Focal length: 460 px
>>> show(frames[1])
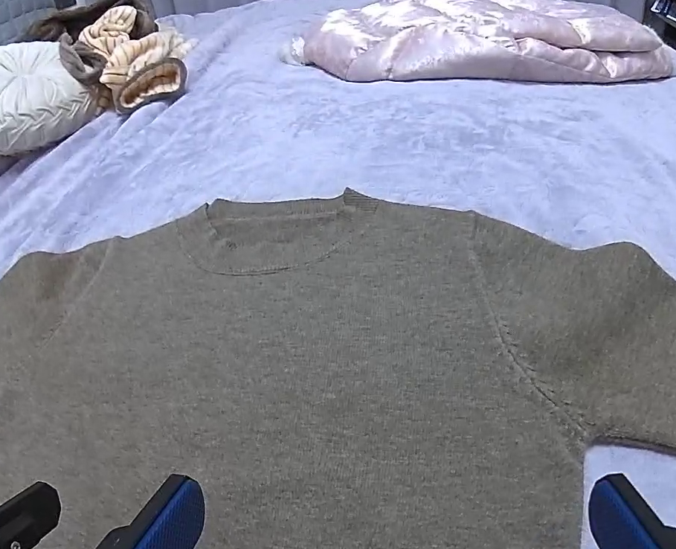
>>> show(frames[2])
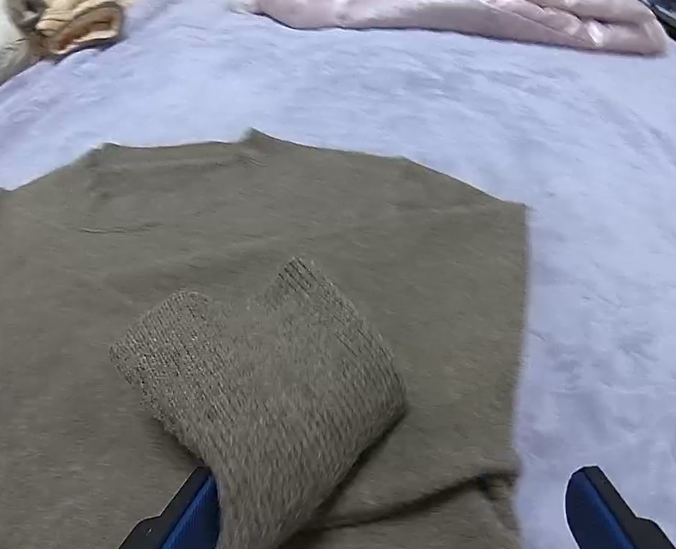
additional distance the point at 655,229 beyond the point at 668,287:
3 centimetres
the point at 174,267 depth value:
22 centimetres
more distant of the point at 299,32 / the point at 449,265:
The point at 299,32
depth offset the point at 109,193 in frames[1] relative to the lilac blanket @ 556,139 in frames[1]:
7 centimetres
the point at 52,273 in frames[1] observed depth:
39 centimetres
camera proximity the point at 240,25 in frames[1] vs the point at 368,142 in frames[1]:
The point at 368,142 in frames[1]
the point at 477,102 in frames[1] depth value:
51 centimetres
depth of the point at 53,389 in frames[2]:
18 centimetres
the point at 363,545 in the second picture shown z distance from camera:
13 centimetres
